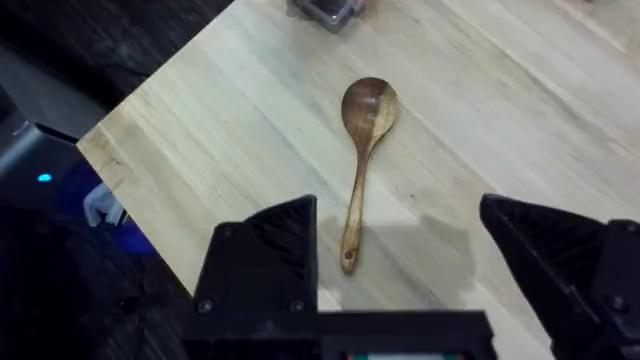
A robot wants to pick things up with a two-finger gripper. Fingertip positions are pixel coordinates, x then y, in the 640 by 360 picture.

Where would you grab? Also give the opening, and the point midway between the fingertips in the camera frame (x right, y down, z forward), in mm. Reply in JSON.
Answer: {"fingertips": [[345, 173], [375, 173]], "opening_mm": 38, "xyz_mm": [54, -13, 455]}

